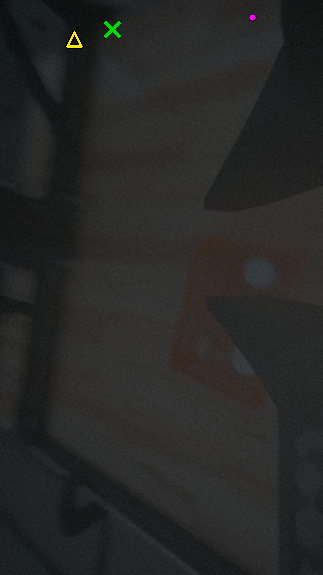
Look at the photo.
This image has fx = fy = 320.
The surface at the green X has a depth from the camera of 52.0 cm.
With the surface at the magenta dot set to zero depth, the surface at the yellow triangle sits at 17.2 cm.
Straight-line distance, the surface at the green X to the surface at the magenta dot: 26.6 cm.
